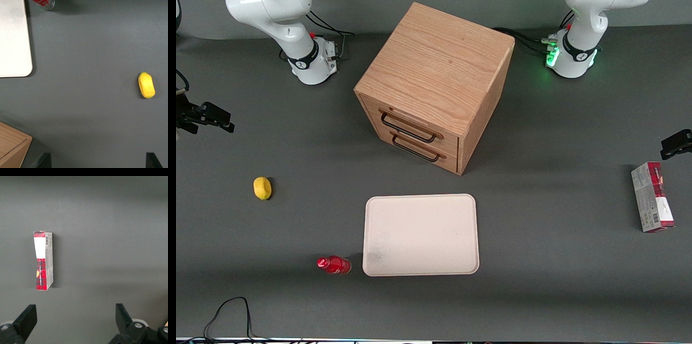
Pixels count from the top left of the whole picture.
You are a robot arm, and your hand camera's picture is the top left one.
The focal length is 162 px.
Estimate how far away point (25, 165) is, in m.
0.62
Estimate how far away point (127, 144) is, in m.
0.60
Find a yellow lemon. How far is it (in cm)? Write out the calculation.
Pixel: (146, 85)
Edge pixels: (143, 72), (149, 98)
Size in the image = √((149 − 143)² + (98 − 72)²) = 27 px
Actual size ≈ 8.9 cm
Distance from the camera = focal length × actual size ÷ size in the image = 162 × 8.9 ÷ 27 = 53.4 cm
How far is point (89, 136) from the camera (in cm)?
59.6
